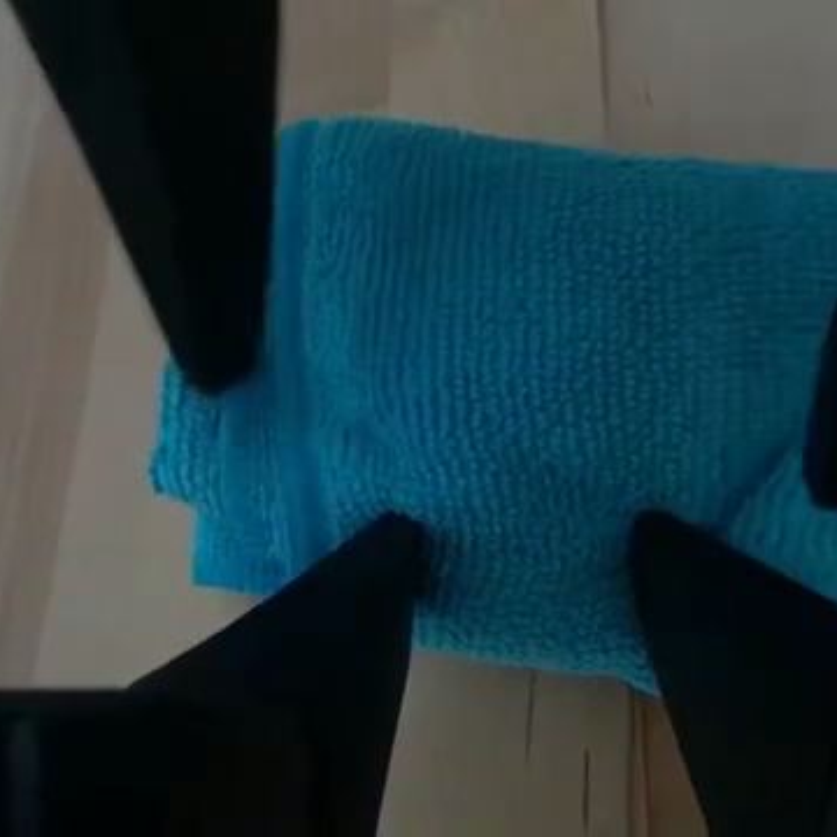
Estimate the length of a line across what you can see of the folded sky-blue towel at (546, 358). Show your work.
Physical span ≈ 7.7 cm
Edges: (512, 662), (571, 149)
Span in pixels = sqrt((571 - 512)^2 + (662 - 149)^2) = 516 px
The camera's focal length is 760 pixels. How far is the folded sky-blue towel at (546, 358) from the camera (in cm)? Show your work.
Distance = focal length * physical span / span in pixels = 760 * 7.7 / 516 = 11.3 cm
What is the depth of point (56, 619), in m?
0.137
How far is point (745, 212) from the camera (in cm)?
11.0
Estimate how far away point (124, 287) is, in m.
0.159
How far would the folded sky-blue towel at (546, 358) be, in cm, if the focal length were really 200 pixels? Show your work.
Distance = focal length * physical span / span in pixels = 200 * 7.7 / 516 = 3.0 cm
